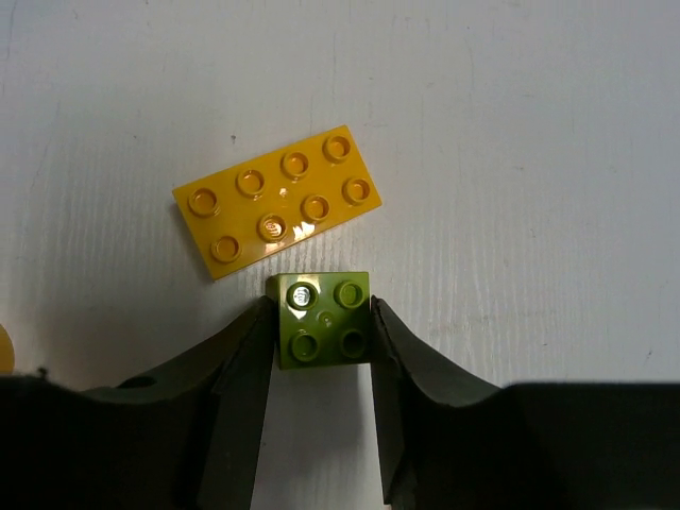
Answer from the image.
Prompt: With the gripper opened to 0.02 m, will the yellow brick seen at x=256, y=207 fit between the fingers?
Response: No

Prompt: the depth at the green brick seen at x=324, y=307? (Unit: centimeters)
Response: 13.8 cm

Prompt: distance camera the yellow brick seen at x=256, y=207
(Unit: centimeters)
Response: 13.3 cm

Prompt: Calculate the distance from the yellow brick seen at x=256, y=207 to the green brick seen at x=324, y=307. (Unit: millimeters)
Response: 39 mm

